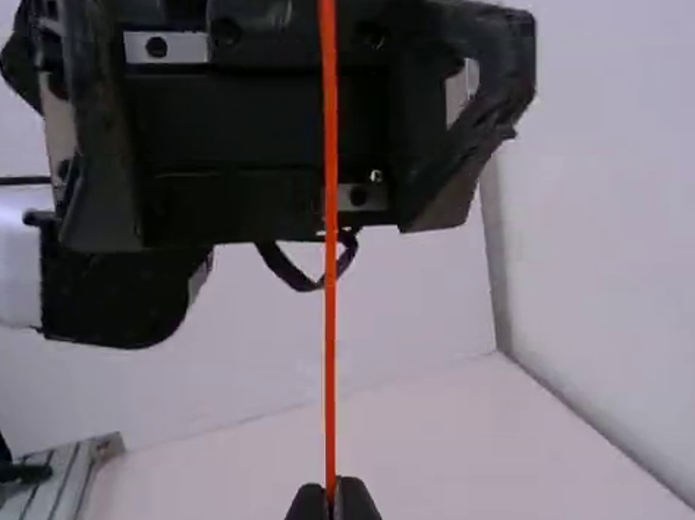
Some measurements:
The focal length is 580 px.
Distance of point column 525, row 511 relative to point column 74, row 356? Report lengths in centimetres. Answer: 62.2cm
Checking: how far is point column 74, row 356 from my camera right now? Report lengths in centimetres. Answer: 79.0cm
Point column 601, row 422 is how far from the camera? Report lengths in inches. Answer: 29.1in
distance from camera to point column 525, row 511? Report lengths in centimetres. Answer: 60.2cm
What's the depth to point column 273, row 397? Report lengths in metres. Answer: 0.869m
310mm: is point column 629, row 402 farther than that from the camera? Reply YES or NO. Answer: YES
